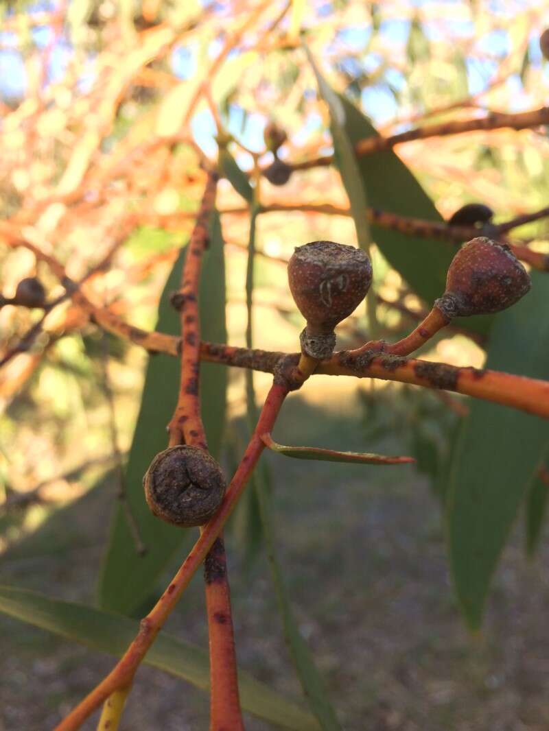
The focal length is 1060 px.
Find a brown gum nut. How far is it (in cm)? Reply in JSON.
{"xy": [483, 280], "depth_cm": 11.2}
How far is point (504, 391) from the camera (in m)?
0.103
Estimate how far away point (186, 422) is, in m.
0.128
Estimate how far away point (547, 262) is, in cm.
16.2
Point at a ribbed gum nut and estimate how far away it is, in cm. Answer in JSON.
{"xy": [327, 289], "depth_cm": 10.9}
